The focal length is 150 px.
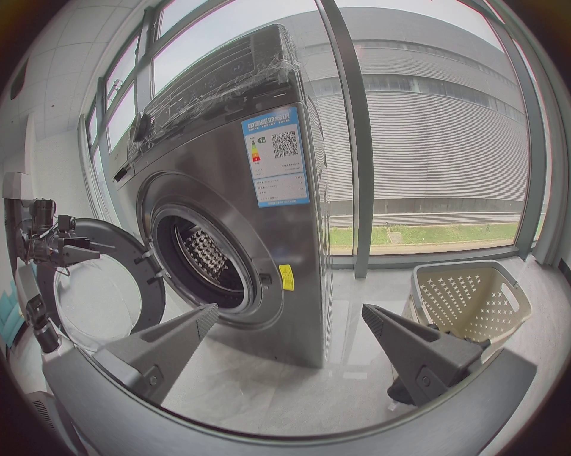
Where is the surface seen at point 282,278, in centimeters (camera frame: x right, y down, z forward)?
(-0.5, 8.3, 24.6)

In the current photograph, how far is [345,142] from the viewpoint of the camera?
2.084 feet

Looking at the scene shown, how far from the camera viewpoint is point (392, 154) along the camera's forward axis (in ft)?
1.992

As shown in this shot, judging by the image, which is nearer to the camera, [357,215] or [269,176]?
[269,176]

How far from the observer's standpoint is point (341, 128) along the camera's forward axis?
617mm

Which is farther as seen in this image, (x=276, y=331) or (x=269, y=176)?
(x=276, y=331)

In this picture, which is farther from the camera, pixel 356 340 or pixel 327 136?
pixel 327 136

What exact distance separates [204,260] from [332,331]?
0.588 meters

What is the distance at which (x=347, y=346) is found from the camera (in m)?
0.483

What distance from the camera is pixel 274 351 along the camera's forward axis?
0.413m

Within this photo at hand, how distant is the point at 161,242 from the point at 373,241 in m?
0.988

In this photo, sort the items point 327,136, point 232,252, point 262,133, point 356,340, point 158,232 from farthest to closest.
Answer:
point 327,136
point 356,340
point 158,232
point 232,252
point 262,133

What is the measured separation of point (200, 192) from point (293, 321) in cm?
30.7

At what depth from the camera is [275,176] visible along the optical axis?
6.96 inches

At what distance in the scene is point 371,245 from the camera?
0.849 m

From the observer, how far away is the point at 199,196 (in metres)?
0.230

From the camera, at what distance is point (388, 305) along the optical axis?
601 millimetres

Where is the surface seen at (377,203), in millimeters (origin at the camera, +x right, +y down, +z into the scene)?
(486, -130, 740)

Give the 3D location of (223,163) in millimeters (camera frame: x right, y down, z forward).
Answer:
(-82, -85, 187)

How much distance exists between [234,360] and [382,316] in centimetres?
69.0

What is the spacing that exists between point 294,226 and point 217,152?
14.2 cm

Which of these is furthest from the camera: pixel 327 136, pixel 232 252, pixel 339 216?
pixel 339 216

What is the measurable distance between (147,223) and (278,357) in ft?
1.933
